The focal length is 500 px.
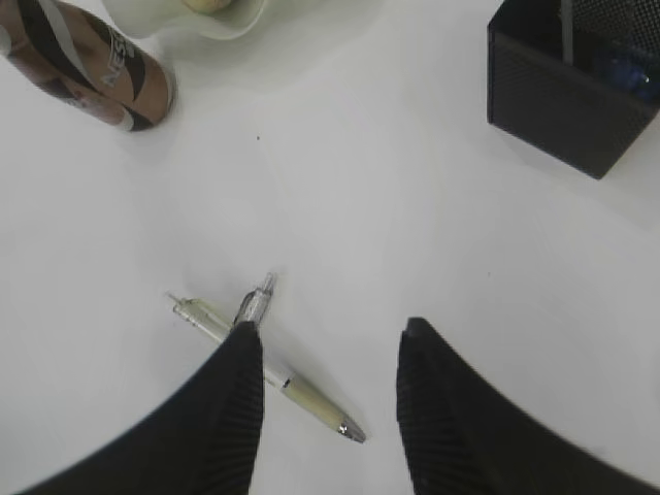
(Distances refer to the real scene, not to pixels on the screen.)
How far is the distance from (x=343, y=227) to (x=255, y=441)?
0.217 meters

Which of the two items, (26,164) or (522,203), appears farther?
(26,164)

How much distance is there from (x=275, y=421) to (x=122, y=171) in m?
0.212

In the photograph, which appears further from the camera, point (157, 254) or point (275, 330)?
point (157, 254)

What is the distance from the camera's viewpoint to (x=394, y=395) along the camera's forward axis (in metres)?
0.294

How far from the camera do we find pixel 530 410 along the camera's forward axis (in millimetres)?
273

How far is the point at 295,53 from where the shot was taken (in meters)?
0.352

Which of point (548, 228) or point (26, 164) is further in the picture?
point (26, 164)

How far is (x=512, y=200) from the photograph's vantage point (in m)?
0.294

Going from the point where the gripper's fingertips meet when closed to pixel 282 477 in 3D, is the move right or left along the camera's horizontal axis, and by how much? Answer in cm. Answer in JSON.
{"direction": "left", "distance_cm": 2.9}

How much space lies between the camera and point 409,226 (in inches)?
12.13

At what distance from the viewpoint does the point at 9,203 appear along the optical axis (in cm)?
40.5

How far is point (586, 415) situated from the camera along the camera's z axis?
0.265 m

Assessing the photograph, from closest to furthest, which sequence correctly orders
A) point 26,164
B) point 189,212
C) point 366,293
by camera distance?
1. point 366,293
2. point 189,212
3. point 26,164

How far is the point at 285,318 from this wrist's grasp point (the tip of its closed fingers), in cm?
20.5

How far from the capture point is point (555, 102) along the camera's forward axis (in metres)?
0.226

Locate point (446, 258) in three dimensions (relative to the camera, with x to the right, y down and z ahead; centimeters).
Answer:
(6.7, 1.8, 29.9)

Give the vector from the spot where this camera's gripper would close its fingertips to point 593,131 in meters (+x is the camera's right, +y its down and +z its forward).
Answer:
(0.118, -0.069, 0.107)

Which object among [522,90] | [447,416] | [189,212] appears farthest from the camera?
[189,212]

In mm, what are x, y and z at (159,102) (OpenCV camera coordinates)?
(-120, -87, 354)

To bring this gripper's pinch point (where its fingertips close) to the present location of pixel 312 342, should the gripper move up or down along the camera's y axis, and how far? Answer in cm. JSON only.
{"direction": "down", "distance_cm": 4.6}

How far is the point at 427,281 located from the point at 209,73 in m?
0.216

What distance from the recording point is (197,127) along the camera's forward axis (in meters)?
0.365

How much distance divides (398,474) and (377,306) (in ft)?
0.308

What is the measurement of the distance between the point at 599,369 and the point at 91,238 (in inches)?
13.48

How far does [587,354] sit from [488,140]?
130 millimetres

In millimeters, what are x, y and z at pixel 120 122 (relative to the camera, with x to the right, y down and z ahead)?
(-145, -72, 348)
